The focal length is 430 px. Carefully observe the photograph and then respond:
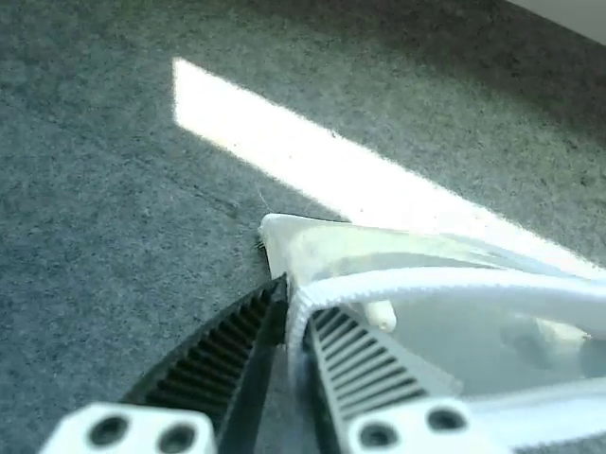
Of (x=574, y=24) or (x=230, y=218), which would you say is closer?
(x=230, y=218)

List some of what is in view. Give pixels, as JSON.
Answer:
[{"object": "pouch", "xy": [445, 313]}]

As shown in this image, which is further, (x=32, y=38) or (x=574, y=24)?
(x=574, y=24)

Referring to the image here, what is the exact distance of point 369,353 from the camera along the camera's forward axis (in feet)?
0.32

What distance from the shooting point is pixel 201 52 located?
1.159 feet

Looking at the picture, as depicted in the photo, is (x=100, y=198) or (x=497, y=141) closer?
(x=100, y=198)

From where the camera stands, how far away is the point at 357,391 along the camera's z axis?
89 millimetres

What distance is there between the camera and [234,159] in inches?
12.78

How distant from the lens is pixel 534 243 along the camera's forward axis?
322 mm

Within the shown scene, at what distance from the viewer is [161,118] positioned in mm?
331

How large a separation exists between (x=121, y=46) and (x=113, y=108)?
58 mm

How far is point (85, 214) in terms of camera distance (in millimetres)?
302

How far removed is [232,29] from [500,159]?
0.807ft

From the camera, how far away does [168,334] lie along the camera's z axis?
11.04 inches

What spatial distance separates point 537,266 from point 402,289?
0.25 meters

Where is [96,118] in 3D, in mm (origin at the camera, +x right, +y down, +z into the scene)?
(-158, -82, 327)

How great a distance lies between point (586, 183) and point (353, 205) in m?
0.19

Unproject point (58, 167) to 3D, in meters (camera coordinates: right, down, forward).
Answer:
(-0.178, -0.043, 0.312)
